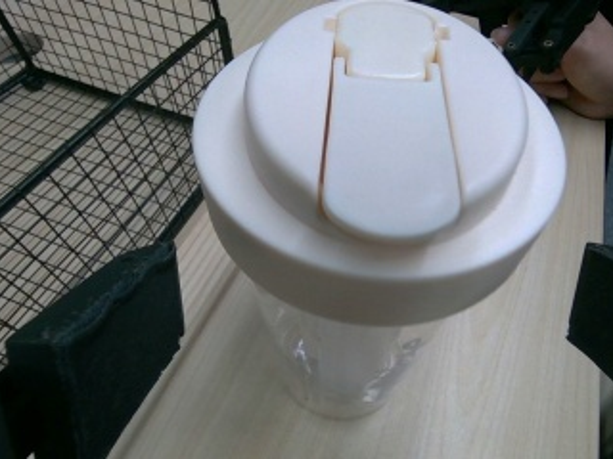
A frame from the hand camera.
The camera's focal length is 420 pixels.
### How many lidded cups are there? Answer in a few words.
Just one

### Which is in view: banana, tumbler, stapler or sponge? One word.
Tumbler

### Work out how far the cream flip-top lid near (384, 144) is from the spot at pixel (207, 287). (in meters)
0.204

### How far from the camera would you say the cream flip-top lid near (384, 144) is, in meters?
0.078

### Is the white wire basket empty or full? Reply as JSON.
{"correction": "The wire basket is black, not white.", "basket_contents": "looks empty in the visible part"}

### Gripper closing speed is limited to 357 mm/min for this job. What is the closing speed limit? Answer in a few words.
357 mm/min

